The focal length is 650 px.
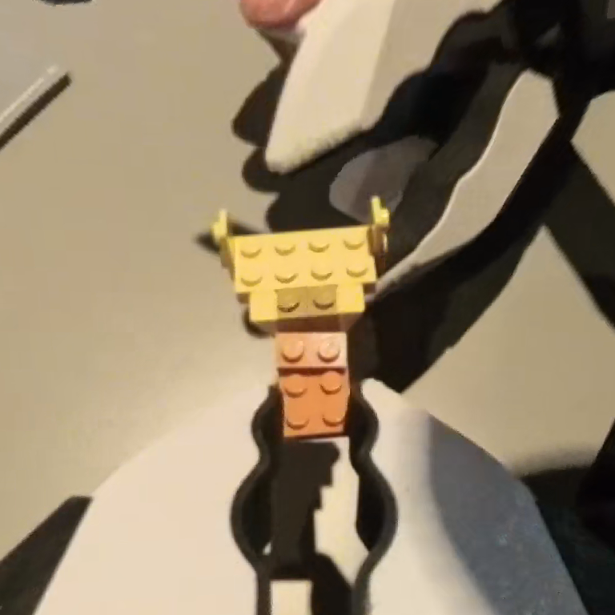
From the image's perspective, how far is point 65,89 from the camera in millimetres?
302

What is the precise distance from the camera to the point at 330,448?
22.8 cm

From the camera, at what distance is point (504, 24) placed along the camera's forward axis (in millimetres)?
214

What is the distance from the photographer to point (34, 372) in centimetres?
23.3

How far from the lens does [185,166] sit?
0.29m

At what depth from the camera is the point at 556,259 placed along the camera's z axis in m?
0.28

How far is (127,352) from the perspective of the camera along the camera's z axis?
0.24 meters
